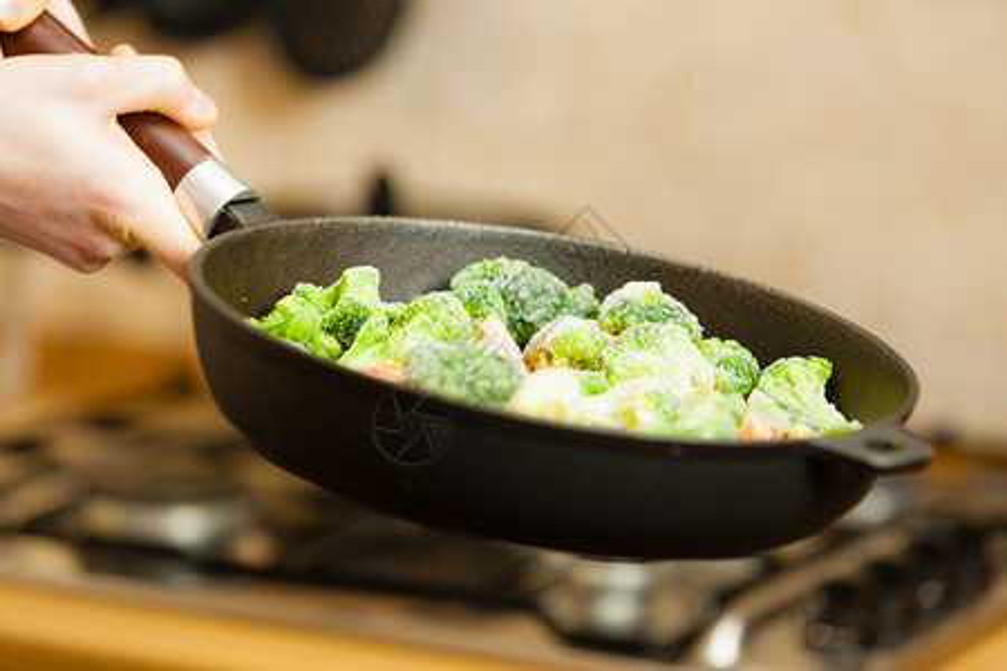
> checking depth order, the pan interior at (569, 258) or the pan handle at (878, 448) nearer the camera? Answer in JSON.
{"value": "pan handle"}
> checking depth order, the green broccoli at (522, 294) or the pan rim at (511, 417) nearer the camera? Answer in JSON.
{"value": "pan rim"}
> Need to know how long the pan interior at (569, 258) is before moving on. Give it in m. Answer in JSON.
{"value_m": 0.283}
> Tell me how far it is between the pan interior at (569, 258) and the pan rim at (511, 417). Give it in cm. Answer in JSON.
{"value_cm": 23.2}
